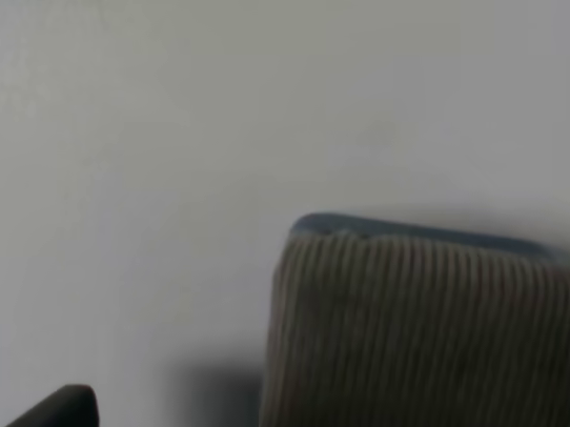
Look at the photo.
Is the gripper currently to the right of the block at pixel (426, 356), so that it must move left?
no
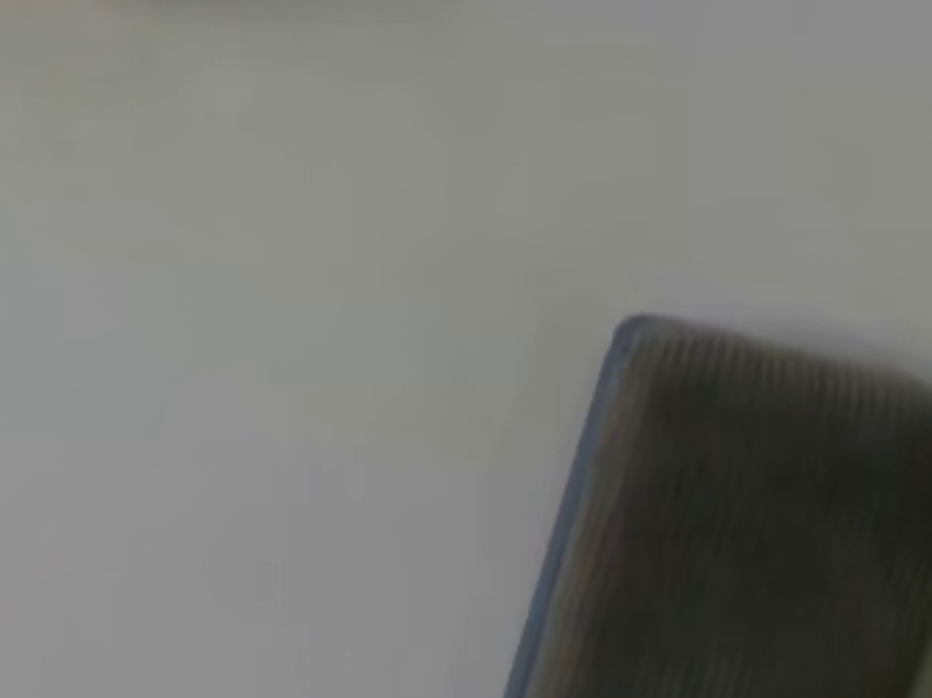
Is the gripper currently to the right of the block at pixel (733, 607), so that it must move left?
no
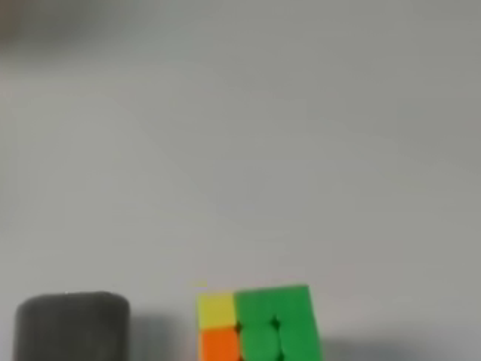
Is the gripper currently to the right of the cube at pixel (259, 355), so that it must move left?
yes
